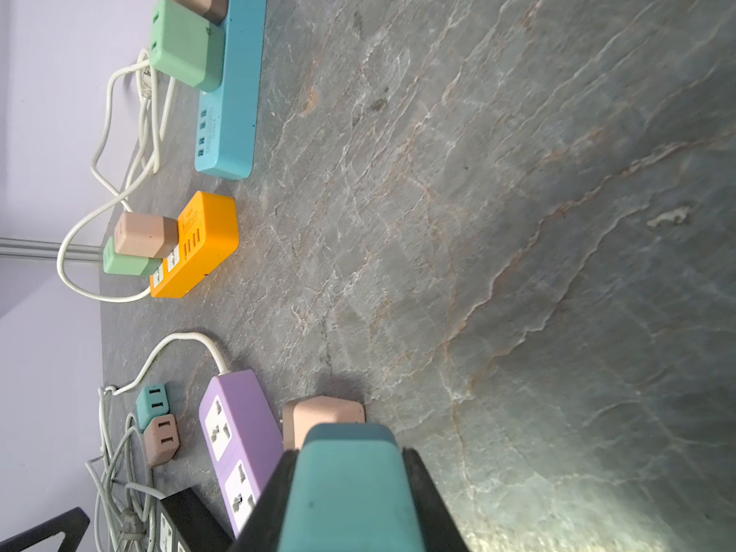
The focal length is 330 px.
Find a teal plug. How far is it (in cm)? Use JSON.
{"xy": [350, 533], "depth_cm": 5.6}
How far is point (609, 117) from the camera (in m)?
0.11
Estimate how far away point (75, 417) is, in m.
0.72
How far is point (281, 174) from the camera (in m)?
0.25
